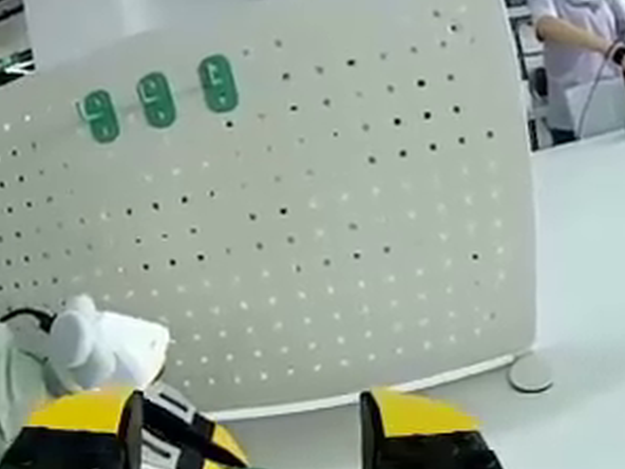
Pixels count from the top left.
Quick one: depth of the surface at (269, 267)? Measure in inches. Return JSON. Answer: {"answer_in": 14.7}
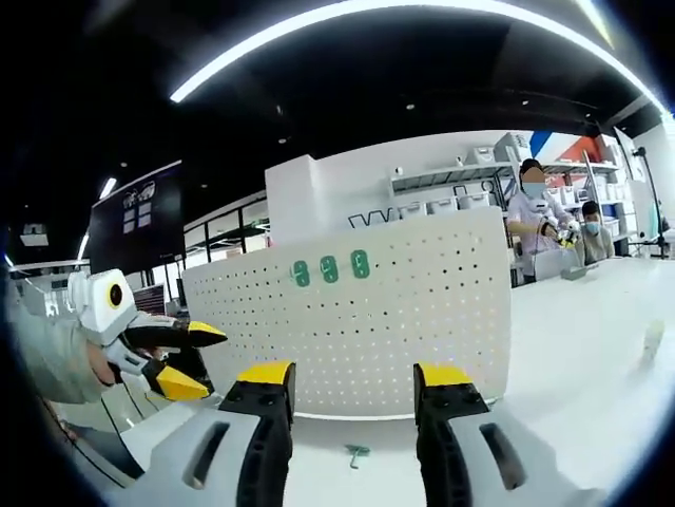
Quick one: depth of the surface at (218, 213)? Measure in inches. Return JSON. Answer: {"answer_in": 161.5}
